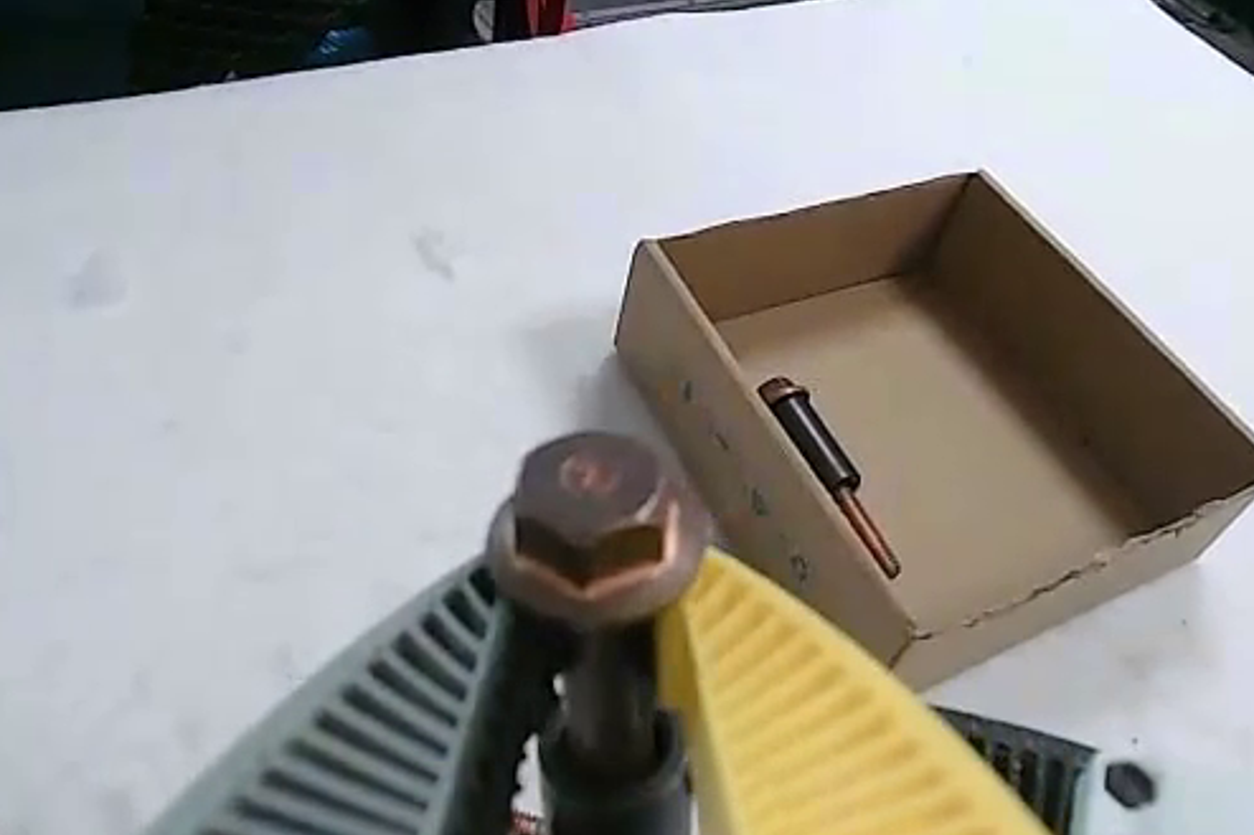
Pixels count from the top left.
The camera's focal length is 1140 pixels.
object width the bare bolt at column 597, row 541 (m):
0.02
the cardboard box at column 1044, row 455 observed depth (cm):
40
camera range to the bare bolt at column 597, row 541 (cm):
11
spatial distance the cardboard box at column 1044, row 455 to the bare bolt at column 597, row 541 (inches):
13
